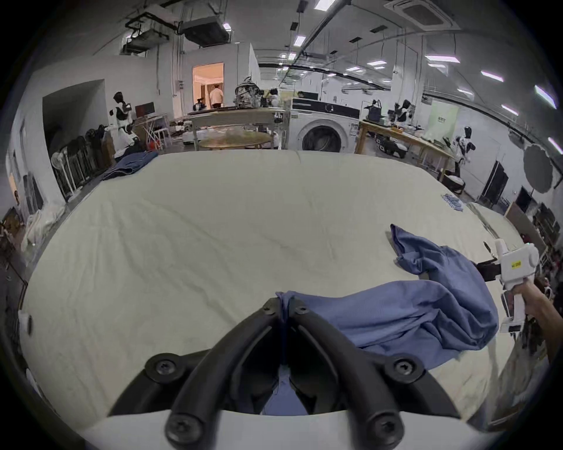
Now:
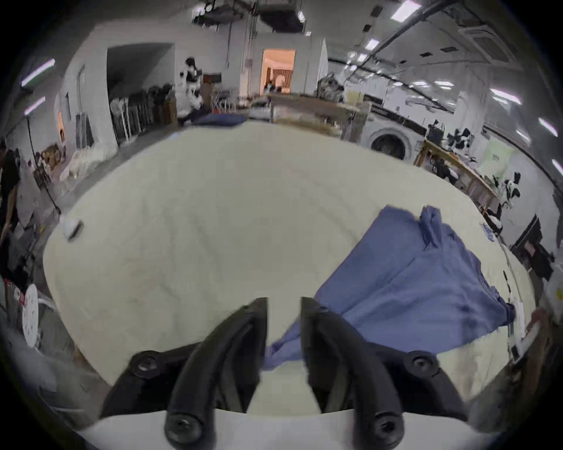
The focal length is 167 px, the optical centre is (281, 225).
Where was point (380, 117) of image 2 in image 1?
[305, 111]
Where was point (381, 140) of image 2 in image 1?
[313, 135]
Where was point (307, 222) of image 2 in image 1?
[159, 293]
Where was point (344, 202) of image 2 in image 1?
[212, 250]
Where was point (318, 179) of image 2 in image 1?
[188, 224]
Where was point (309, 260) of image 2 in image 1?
[157, 342]
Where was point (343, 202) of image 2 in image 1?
[209, 250]
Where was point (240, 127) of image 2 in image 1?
[139, 171]
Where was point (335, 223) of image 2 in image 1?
[189, 288]
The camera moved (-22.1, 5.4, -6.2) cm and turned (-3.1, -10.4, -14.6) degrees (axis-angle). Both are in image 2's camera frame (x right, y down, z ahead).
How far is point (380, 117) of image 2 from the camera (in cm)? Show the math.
In image 1: (305, 111)
Lens distortion: too large to triangulate
Estimated depth ≈ 102.9 cm
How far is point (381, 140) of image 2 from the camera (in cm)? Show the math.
In image 1: (313, 135)
Lens distortion: too large to triangulate
Estimated depth ≈ 116.2 cm
